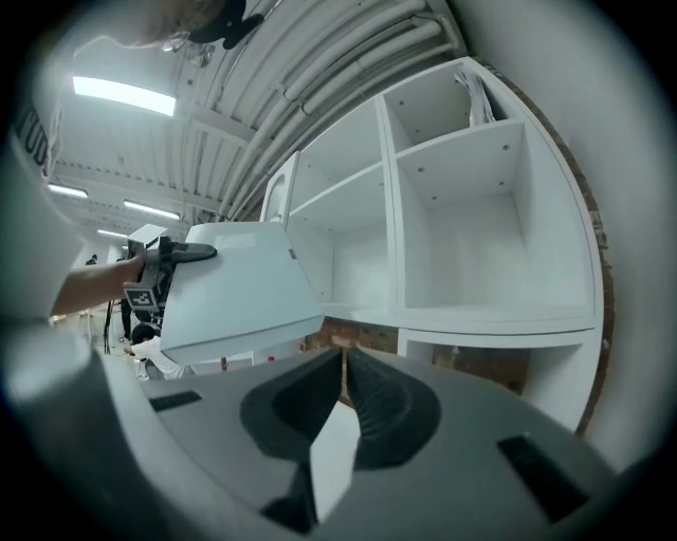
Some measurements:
the point at x=213, y=164 distance to camera = 164.1 cm
3D dist the box at x=239, y=290 to the point at x=351, y=395 = 22.9 cm
